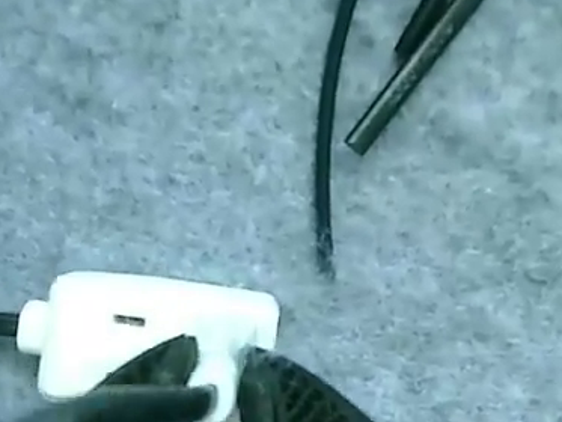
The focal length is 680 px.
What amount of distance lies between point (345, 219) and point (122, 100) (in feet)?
0.144

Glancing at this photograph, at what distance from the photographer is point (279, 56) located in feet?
0.373

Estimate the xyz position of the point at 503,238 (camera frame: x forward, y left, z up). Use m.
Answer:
(0.122, -0.040, -0.005)

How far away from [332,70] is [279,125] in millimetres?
13

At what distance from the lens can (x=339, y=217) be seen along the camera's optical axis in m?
0.122

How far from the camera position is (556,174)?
0.118m

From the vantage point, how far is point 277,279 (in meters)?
0.126

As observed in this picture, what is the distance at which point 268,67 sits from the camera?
0.114 m

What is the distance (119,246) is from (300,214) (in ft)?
0.112

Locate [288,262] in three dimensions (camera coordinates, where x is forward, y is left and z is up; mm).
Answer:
(124, -1, -10)

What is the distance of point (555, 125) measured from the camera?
11.6cm

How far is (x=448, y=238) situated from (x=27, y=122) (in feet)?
0.252

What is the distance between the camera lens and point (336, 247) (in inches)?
4.85

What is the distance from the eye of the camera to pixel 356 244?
12.3 centimetres
